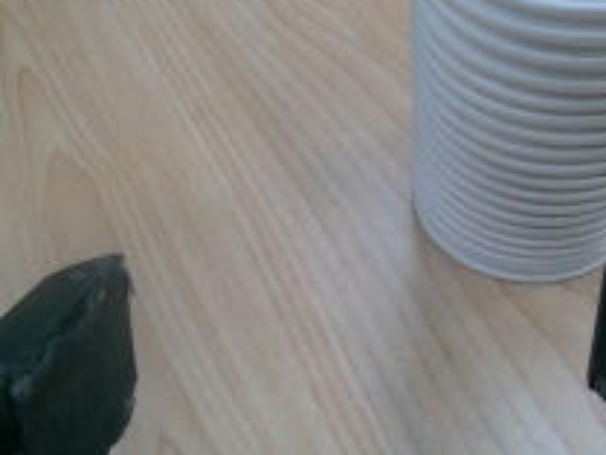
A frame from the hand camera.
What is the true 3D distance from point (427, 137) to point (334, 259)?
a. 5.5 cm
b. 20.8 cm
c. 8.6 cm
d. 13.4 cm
a
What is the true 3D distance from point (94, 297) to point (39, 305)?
0.7 cm
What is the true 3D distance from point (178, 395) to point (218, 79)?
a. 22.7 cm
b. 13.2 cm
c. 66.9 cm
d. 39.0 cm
b
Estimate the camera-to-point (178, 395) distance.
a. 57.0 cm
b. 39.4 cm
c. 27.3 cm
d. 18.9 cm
d
